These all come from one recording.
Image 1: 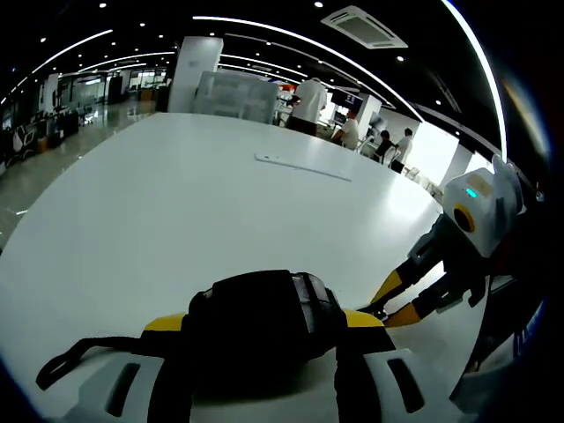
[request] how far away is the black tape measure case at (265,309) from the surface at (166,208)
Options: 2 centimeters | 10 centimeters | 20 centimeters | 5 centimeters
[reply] 20 centimeters
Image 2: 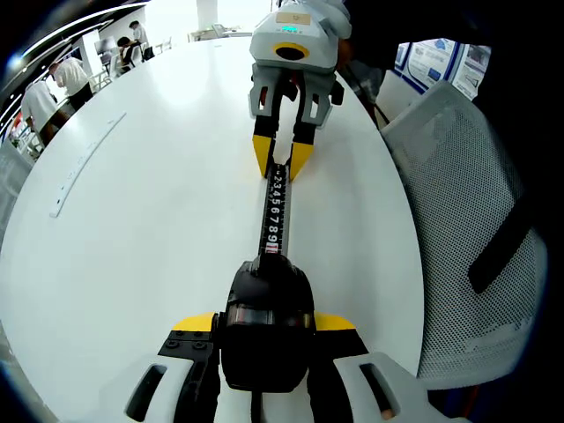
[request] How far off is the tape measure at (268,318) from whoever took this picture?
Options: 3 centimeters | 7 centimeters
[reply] 7 centimeters
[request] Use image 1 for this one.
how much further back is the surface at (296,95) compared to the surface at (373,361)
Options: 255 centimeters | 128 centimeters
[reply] 255 centimeters
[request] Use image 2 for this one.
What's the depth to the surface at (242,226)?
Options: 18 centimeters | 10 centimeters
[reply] 18 centimeters
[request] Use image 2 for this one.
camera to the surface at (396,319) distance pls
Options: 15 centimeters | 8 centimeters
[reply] 15 centimeters
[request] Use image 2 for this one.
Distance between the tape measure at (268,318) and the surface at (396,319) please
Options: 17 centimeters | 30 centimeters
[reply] 17 centimeters
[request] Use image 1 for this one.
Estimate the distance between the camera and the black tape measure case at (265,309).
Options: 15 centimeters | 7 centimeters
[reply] 7 centimeters
